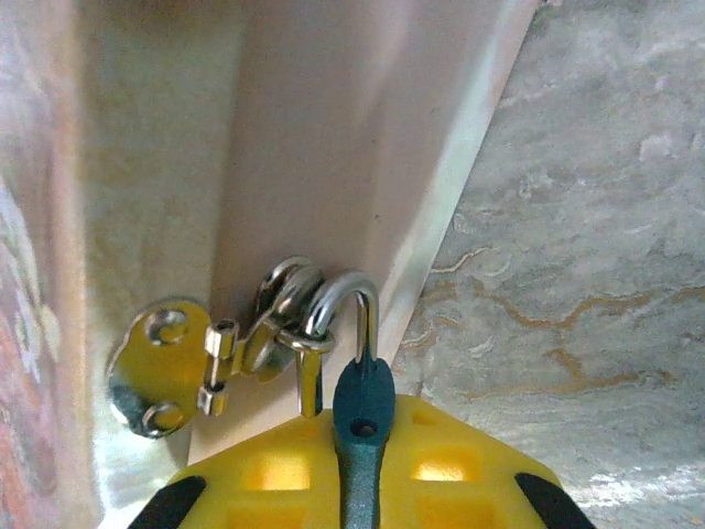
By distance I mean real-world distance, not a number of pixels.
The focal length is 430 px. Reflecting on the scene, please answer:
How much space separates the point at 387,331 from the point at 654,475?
67 millimetres

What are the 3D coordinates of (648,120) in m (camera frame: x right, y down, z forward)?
(0.054, -0.027, 0.079)

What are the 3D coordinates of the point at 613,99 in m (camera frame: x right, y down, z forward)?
(0.050, -0.032, 0.082)

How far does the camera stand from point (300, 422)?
81mm

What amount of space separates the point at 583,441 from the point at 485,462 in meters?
0.046

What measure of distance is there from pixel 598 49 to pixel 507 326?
0.203 feet

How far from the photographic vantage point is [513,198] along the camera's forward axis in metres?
0.098

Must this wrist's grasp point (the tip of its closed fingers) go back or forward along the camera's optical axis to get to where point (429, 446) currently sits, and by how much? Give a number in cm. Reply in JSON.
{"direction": "back", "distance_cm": 2.2}

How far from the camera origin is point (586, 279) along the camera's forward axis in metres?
0.091

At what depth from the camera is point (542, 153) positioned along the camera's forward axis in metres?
0.092

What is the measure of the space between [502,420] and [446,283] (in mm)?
38

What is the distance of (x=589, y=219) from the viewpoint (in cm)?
8.8

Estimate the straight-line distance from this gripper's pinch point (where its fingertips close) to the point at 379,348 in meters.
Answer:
0.030

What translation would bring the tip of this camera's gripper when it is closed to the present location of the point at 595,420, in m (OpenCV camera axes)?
(0.052, -0.001, 0.001)

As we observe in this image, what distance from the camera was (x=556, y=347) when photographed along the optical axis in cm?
9.8

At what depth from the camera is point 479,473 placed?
6.4cm

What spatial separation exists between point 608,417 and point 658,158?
5.5 centimetres

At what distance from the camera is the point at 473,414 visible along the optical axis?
0.116 metres

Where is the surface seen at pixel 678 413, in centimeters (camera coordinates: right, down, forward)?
(6.4, 3.0, 8.4)

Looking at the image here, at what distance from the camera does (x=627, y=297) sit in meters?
0.086

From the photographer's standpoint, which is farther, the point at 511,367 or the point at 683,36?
the point at 511,367

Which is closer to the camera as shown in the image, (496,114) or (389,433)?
(389,433)

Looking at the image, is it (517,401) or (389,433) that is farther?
(517,401)

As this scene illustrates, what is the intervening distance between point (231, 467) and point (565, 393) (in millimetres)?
75
